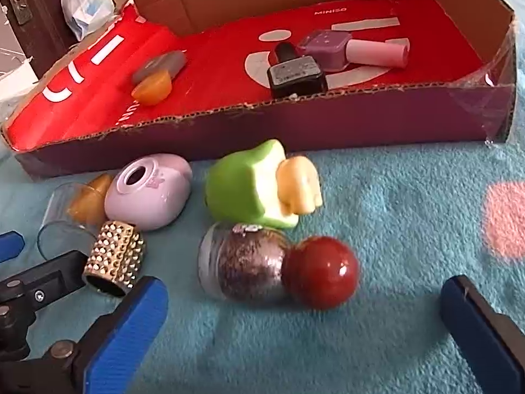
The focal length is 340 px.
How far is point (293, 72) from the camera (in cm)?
19.9
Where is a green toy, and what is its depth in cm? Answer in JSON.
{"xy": [262, 187], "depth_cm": 12.5}
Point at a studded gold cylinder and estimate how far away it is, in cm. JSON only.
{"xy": [119, 249], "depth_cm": 13.4}
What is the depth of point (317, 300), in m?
0.108
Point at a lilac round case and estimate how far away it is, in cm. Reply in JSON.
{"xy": [150, 192], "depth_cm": 15.3}
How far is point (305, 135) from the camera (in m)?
0.166
